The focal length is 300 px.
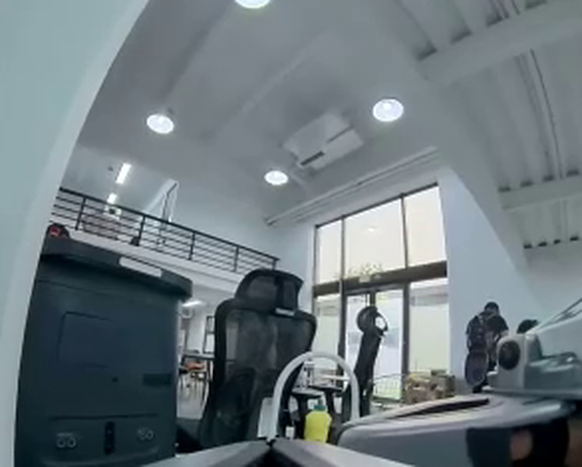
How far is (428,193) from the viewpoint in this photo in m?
6.225

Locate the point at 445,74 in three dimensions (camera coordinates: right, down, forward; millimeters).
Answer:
(955, -1021, 1741)

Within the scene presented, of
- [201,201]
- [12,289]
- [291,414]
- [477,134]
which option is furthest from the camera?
[201,201]

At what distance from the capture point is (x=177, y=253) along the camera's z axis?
6.581 meters

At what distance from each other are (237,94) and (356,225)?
412.8 centimetres

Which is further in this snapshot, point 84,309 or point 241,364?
point 241,364

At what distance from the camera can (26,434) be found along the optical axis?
400mm

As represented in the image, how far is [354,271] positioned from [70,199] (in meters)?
6.448

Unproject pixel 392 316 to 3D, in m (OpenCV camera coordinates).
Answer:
(2.101, 1.647, 5.803)

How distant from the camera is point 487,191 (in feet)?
9.297

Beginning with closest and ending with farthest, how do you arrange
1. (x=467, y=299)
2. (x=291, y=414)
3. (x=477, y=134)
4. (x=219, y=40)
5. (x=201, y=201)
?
(x=291, y=414)
(x=477, y=134)
(x=219, y=40)
(x=467, y=299)
(x=201, y=201)

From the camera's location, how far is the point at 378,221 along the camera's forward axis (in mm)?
6986

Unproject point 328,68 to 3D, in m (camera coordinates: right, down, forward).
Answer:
(0.581, -2.517, 4.450)

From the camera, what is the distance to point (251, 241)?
7.860m

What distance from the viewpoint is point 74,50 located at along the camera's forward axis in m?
0.331

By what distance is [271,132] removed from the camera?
5.856 meters

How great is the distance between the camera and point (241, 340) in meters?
1.019

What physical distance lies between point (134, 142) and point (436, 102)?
5.644 meters

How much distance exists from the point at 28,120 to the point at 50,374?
1.786ft

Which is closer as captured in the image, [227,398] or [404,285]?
[227,398]

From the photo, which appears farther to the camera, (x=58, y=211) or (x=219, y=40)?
(x=58, y=211)

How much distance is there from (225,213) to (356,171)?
328.4 cm

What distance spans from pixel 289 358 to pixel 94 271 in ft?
2.648
